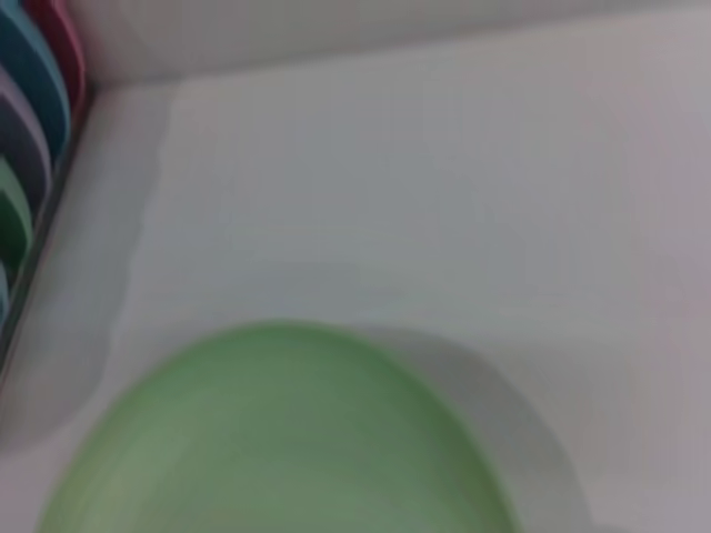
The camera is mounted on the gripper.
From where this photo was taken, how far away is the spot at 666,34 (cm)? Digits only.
30.7
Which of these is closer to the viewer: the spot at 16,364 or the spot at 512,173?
spot at 512,173
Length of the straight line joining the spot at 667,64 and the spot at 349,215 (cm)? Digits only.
15.7
